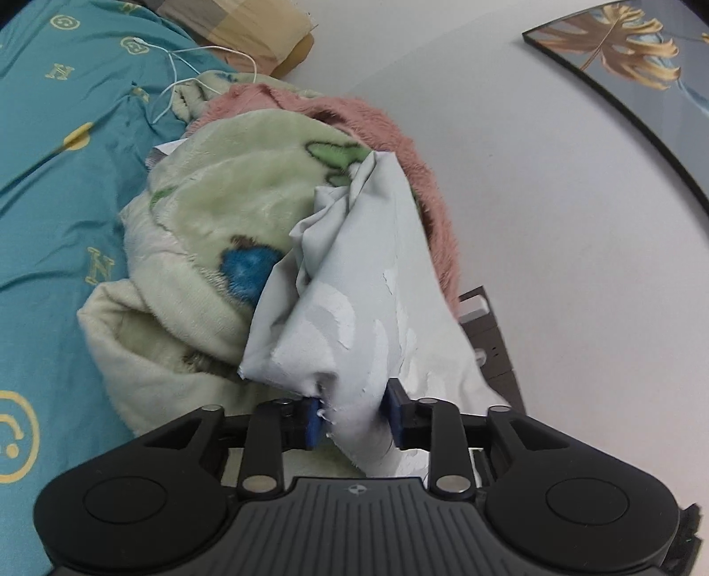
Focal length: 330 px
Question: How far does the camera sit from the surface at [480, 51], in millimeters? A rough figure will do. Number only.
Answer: 764

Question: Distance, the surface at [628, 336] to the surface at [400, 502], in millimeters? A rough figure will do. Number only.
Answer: 571

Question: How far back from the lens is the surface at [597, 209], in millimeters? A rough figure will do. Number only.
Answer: 491

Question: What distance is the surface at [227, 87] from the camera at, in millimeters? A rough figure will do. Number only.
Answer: 459

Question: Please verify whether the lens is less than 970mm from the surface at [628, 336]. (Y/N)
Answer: Y

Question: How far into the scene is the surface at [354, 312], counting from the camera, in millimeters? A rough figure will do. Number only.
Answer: 131

